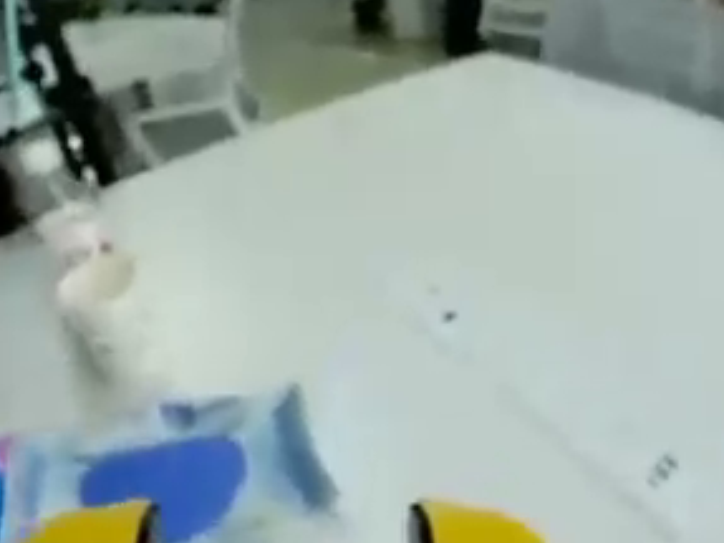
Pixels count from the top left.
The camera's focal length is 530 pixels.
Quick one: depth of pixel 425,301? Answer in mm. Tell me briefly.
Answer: Close to 422 mm.
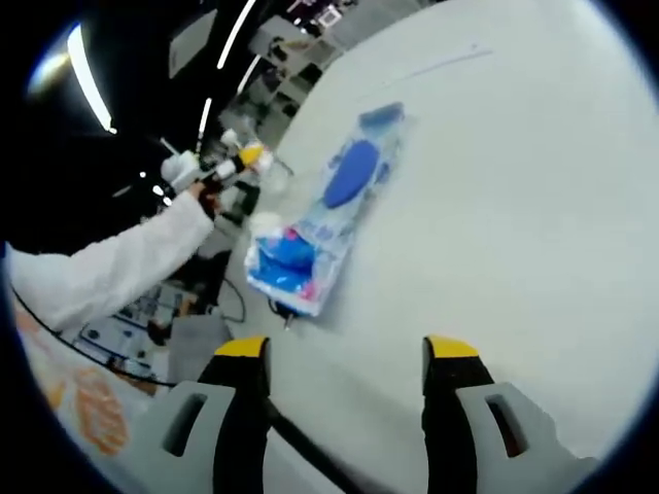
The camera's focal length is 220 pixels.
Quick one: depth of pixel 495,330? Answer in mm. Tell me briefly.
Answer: Close to 109 mm.
